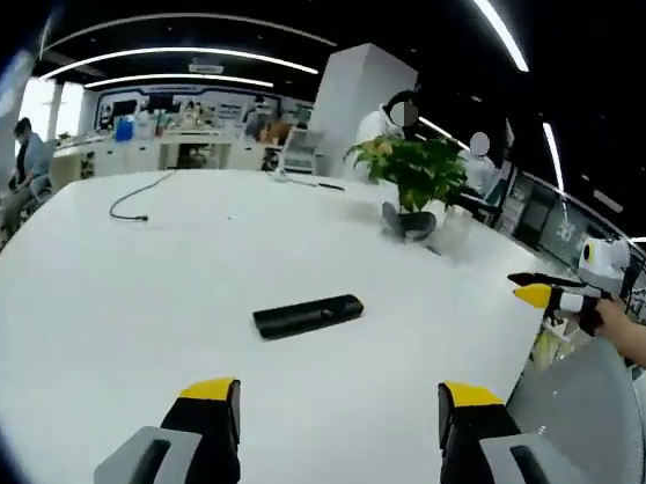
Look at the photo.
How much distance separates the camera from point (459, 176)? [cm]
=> about 64.5 cm
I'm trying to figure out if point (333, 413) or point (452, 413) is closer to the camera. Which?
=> point (452, 413)
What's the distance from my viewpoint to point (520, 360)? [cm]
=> about 27.9 cm
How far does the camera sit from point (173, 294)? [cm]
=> about 28.0 cm
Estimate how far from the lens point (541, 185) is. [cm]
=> about 371.1 cm
